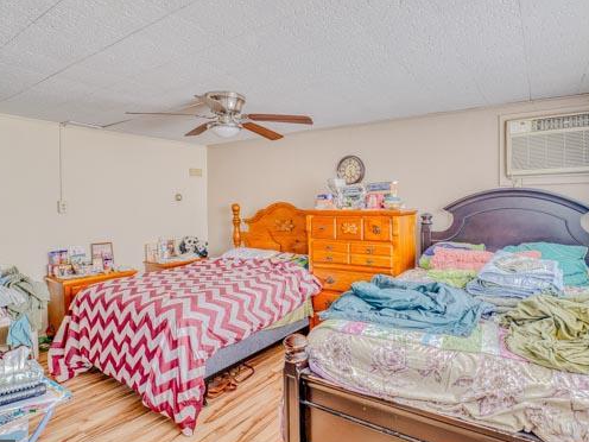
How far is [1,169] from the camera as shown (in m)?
3.37

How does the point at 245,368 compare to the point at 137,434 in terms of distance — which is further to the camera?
the point at 245,368

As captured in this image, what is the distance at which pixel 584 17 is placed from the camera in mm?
1519

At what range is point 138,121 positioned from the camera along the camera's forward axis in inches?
143

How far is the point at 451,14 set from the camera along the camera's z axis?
1.54m

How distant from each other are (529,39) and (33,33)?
104 inches

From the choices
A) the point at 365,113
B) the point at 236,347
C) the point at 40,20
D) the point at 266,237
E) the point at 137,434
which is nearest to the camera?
the point at 40,20

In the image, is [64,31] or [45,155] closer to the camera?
[64,31]

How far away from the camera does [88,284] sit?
11.7 feet

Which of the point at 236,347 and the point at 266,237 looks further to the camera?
the point at 266,237

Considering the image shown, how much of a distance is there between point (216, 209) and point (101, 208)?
5.08 feet

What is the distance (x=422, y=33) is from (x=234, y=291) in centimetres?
218

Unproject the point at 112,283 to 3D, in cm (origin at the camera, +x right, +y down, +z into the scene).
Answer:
(-155, 53, 299)

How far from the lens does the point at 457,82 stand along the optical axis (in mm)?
2419

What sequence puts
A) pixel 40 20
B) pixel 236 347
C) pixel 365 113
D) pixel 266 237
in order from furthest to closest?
pixel 266 237
pixel 365 113
pixel 236 347
pixel 40 20

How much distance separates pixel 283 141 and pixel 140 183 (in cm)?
190

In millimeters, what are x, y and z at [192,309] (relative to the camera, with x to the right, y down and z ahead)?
(-682, 599, 2340)

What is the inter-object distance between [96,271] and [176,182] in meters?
1.56

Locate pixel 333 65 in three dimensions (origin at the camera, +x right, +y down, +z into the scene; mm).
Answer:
(256, -1010, 2155)

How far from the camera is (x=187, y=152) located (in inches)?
194

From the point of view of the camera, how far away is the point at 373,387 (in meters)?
1.36

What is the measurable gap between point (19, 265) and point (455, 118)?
4555mm

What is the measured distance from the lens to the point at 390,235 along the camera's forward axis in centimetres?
310
